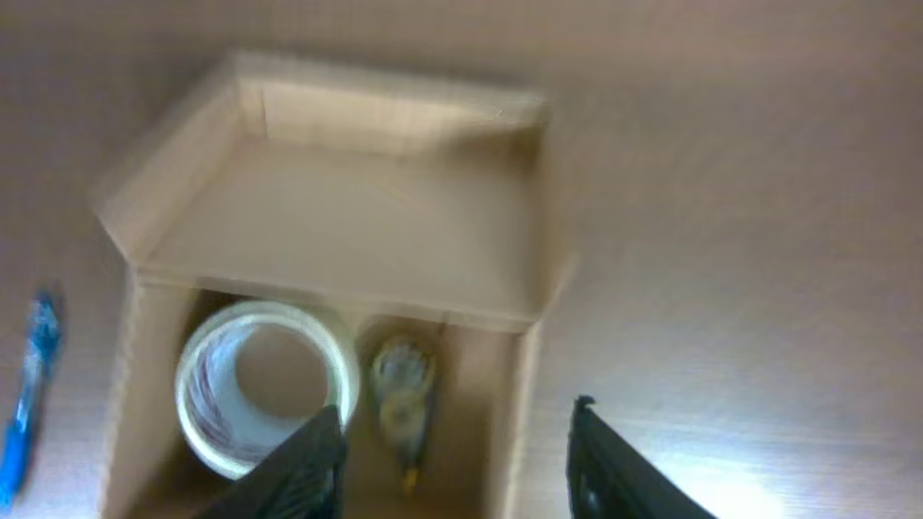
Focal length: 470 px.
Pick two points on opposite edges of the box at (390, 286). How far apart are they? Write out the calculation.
Physical size ≈ 20.5 cm
Edges: (129, 286), (554, 286)
Size in the image = 554 - 129 = 425 px
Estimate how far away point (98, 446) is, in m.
0.316
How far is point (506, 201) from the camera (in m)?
0.293
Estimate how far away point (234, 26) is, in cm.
32.8
